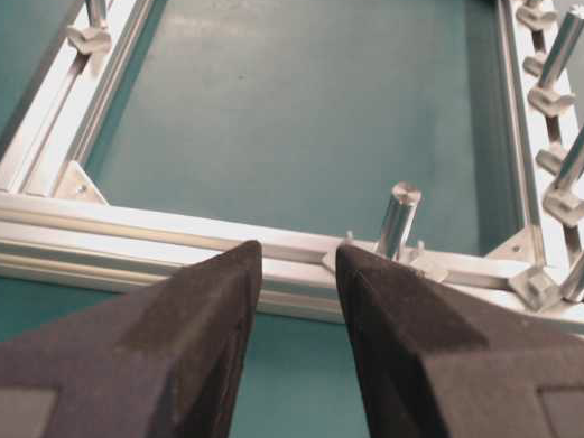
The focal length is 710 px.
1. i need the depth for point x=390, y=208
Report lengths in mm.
306 mm
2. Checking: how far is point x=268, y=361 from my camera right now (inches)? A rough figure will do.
13 in
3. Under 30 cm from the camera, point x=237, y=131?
nope
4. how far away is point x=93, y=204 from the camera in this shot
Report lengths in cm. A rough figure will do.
34 cm
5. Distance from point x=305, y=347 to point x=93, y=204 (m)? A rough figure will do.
0.12 m
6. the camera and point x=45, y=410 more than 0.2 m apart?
nope
